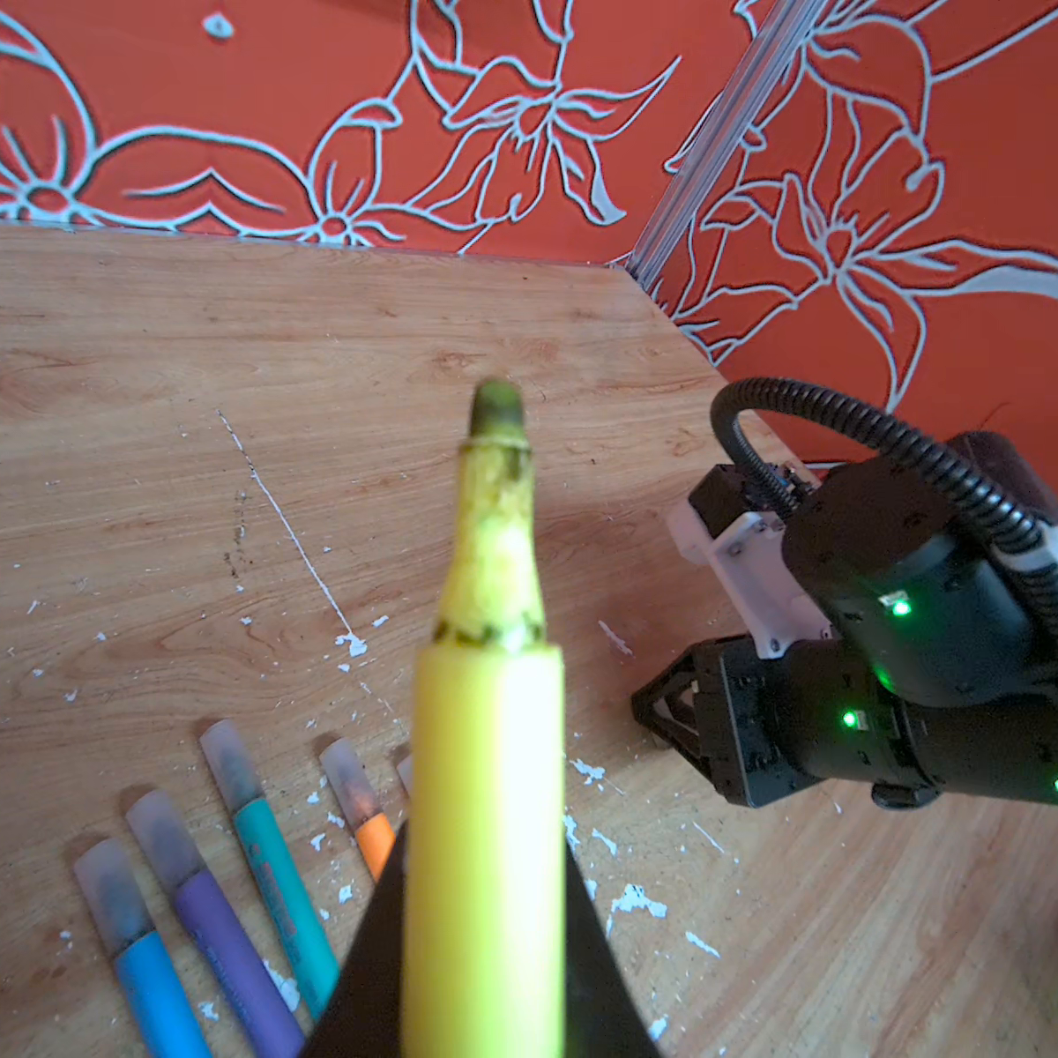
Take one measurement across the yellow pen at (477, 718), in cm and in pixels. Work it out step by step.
True span ≈ 1.4 cm
Edges: (414, 718), (562, 719)
Span in pixels = √((562 - 414)² + (719 - 718)²) = 148 px
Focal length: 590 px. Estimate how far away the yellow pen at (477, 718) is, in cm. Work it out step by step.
Distance = focal length · true span / span in pixels = 590 · 1.4 / 148 = 5.6 cm
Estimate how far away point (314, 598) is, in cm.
33.1
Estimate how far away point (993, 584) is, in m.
0.168
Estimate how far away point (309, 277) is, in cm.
51.4
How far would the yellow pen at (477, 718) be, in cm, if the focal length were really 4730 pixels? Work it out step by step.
Distance = focal length · true span / span in pixels = 4730 · 1.4 / 148 = 44.7 cm
